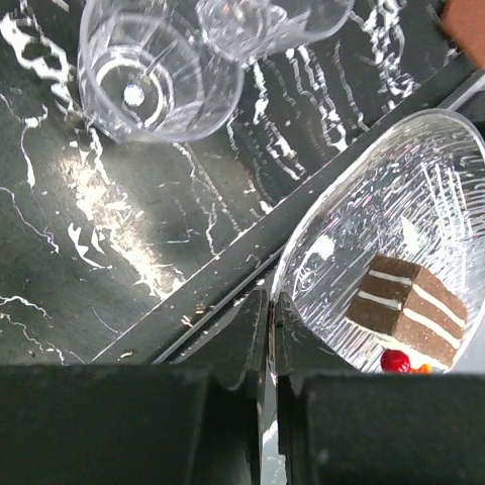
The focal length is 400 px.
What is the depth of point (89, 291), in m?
0.27
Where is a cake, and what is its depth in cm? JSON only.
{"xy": [402, 303], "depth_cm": 16.4}
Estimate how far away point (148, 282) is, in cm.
29.3
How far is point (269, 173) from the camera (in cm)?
34.1
